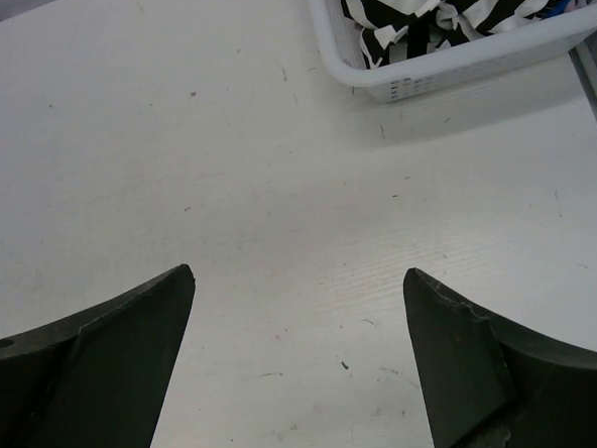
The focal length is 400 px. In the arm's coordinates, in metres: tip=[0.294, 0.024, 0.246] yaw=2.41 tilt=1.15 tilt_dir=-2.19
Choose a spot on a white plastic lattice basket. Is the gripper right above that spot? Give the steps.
White plastic lattice basket: at (548, 38)
Spot straight below the gripper: (368, 313)
Gap right in the picture ≈ 0.147 m
Gap up in the picture ≈ 0.184 m
Picture right, in the arm's axes = (cos(yaw), sin(yaw)) = (cos(2.41), sin(2.41)) = (-0.744, 0.668)
Picture up, in the arm's axes = (-sin(yaw), cos(yaw)) = (-0.668, -0.744)
Move = gap right · picture right + gap up · picture up = 0.147 · (-0.744, 0.668) + 0.184 · (-0.668, -0.744) = (-0.232, -0.039) m
New position = tip + move = (0.294, 0.024) + (-0.232, -0.039) = (0.062, -0.015) m
Length of the move = √((-0.232)² + (-0.039)²) = 0.235 m
Lined up (within 0.02 m)? 0.235 ≥ 0.02, so no
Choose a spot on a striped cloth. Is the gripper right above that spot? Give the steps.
Striped cloth: at (436, 18)
Spot straight below the gripper: (368, 313)
Gap right in the picture ≈ 0.077 m
Gap up in the picture ≈ 0.263 m
Picture right, in the arm's axes = (cos(yaw), sin(yaw)) = (cos(2.41), sin(2.41)) = (-0.744, 0.668)
Picture up, in the arm's axes = (-sin(yaw), cos(yaw)) = (-0.668, -0.744)
Move = gap right · picture right + gap up · picture up = 0.077 · (-0.744, 0.668) + 0.263 · (-0.668, -0.744) = (-0.233, -0.144) m
New position = tip + move = (0.294, 0.024) + (-0.233, -0.144) = (0.061, -0.120) m
Length of the move = √((-0.233)² + (-0.144)²) = 0.274 m
Lined up (within 0.02 m)? 0.274 ≥ 0.02, so no
